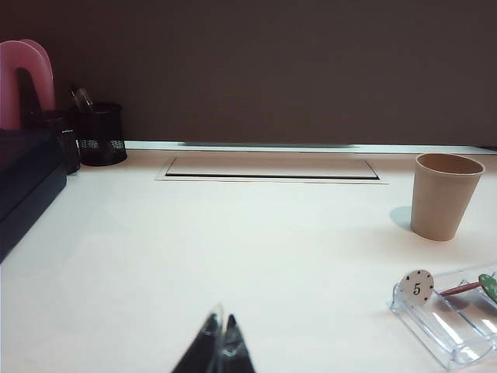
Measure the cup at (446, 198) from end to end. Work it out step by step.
Physical size: about 10.9 cm
Edges: (442, 240), (451, 155)
Size in pixels = sqrt((451 - 442)^2 + (240 - 155)^2) = 85 px
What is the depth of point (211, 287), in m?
0.359
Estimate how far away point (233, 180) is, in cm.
59.9
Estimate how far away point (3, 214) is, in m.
0.393
